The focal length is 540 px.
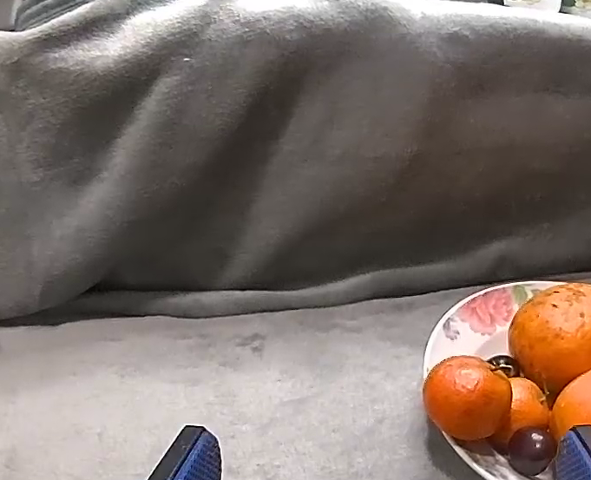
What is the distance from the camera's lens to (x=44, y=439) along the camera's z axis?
26.6 cm

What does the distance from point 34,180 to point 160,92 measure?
0.332 feet

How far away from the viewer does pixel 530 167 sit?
1.104 feet

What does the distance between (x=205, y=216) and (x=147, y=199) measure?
0.043 meters

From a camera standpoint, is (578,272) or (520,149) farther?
(578,272)

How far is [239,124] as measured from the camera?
308mm

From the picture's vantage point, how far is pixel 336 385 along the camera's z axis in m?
0.296

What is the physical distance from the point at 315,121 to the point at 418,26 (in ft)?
0.276

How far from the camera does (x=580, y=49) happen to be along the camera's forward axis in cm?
30.1

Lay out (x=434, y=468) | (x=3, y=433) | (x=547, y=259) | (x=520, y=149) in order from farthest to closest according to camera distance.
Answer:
(x=547, y=259)
(x=520, y=149)
(x=3, y=433)
(x=434, y=468)

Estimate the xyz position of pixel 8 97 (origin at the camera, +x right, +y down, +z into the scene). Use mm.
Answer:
(-176, -87, 282)

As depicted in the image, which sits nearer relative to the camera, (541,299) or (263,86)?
(541,299)

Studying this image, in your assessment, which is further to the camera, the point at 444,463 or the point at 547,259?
the point at 547,259

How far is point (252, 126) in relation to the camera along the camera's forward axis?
0.312 metres

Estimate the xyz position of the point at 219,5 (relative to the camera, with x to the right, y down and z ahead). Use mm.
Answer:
(-49, -137, 290)

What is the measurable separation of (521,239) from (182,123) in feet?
0.833

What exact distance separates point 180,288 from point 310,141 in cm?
13.9

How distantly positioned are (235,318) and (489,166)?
19.6cm

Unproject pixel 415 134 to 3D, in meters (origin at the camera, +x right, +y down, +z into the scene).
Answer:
(0.070, -0.064, 0.311)

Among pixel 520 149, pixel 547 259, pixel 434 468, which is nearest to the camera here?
pixel 434 468

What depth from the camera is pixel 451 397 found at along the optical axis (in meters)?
0.214

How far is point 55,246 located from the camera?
320 millimetres

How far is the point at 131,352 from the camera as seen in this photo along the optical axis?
1.066 ft
